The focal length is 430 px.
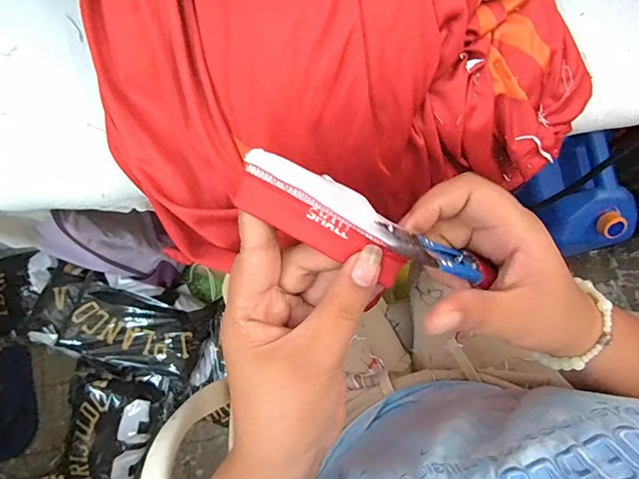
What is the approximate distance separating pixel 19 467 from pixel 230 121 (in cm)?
111.8

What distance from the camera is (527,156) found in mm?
314

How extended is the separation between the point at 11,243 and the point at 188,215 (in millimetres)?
502

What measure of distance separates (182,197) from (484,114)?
0.218 meters

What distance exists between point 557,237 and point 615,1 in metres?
0.472

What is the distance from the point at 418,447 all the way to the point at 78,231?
0.684 m

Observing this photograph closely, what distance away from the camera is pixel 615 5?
1.070 feet

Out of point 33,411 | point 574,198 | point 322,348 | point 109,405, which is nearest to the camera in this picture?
point 322,348

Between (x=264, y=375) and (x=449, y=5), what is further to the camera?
(x=449, y=5)

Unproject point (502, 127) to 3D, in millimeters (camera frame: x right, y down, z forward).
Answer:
(137, -84, 309)

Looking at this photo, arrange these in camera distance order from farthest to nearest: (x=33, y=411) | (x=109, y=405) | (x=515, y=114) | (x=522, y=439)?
1. (x=33, y=411)
2. (x=109, y=405)
3. (x=515, y=114)
4. (x=522, y=439)

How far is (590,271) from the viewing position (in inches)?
40.76

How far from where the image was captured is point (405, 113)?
270 mm

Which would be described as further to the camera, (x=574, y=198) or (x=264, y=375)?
(x=574, y=198)

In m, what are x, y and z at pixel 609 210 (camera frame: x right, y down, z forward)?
(0.466, -0.047, 0.657)

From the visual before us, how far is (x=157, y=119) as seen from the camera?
11.48 inches

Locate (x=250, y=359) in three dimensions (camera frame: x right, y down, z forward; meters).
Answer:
(-0.033, 0.058, 0.209)

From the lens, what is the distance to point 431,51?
258 millimetres

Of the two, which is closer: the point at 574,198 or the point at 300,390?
the point at 300,390

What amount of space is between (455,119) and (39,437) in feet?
3.833

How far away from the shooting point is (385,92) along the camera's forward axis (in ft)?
0.848

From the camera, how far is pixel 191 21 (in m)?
0.251

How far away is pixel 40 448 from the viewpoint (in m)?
1.022
